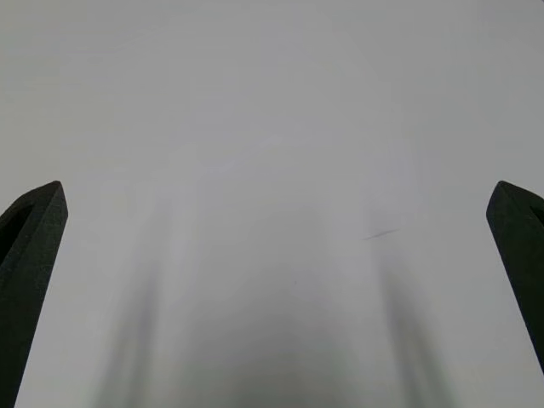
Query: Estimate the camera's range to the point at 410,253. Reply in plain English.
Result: Along the camera's viewing axis, the point at 410,253 is 28.2 cm out.
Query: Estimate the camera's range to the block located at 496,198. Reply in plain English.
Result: The camera can't see the block from here.
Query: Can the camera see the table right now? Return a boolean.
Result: True
